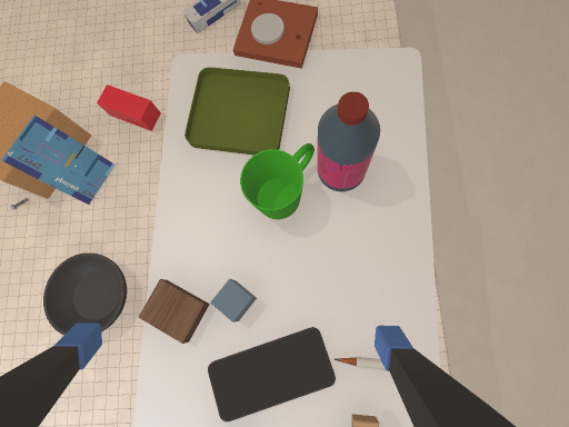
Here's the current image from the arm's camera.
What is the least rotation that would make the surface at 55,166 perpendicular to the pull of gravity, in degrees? 55°
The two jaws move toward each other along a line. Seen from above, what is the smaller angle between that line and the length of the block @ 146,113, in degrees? 22°
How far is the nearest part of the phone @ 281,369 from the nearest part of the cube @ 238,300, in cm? 3.8 cm
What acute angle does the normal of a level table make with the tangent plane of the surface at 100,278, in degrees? 90°
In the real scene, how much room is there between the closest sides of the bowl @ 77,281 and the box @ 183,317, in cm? 2.5 cm
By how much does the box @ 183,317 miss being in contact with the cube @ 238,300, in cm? 1.1 cm
